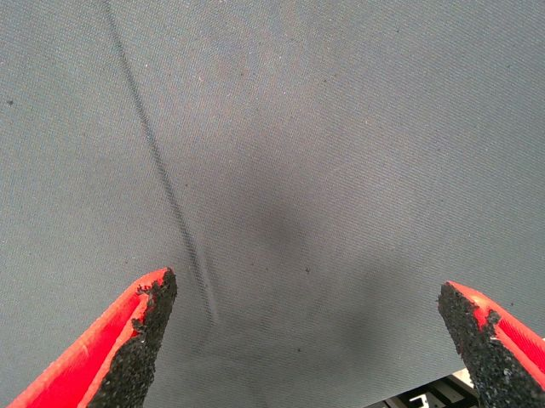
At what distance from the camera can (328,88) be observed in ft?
0.455

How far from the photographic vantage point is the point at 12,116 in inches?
4.81

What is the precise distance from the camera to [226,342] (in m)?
0.149

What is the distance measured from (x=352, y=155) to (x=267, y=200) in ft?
0.137

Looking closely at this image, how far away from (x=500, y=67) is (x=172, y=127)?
0.147 metres

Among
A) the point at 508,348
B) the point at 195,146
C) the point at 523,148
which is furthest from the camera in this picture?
the point at 523,148

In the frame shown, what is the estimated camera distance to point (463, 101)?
149mm

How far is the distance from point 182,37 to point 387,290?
0.464 feet

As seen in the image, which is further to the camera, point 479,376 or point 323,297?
point 323,297

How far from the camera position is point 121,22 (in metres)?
0.123

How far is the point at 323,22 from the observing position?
13.4 cm

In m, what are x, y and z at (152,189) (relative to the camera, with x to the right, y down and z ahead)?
(-0.051, -0.007, 0.134)

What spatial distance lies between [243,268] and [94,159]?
2.95 inches

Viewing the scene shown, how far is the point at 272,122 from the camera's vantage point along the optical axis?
5.40 inches

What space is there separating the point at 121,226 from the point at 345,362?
121mm

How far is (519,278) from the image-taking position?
0.550ft

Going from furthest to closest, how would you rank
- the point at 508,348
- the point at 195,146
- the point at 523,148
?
the point at 523,148, the point at 195,146, the point at 508,348

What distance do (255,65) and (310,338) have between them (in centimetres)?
12.4

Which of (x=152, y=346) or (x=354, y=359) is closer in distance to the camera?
(x=152, y=346)

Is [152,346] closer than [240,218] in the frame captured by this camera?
Yes

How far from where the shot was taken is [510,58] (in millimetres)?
149

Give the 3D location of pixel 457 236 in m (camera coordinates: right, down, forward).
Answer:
(0.087, 0.014, 0.159)

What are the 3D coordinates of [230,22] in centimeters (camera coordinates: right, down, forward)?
(-1.9, -7.2, 12.8)
